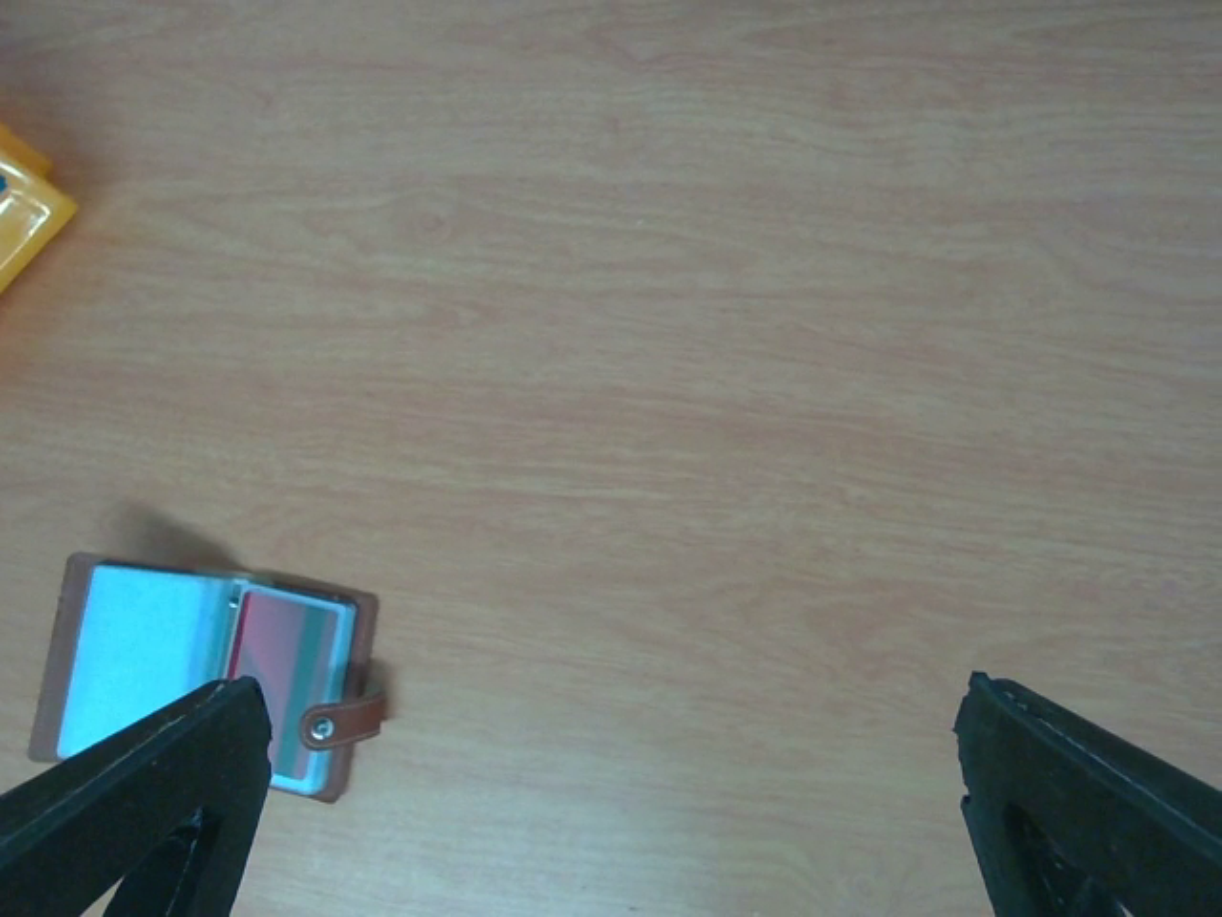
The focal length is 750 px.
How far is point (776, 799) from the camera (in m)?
0.35
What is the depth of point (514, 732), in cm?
36.8
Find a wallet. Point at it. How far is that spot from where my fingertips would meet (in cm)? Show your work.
Where the fingertips would meet: pixel (610, 719), depth ≈ 9.5 cm
Wallet: pixel (142, 635), depth ≈ 37.0 cm
Forward = object depth − fingertip depth = 37.0 − 9.5 = 27.5 cm
Right of the fingertips ≈ -23.1 cm
Down from the fingertips ≈ 5.7 cm
Straight-line distance = √(forward² + right² + down²) = √(27.5² + (-23.1)² + 5.7²) = 36.4 cm
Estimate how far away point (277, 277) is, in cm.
40.8
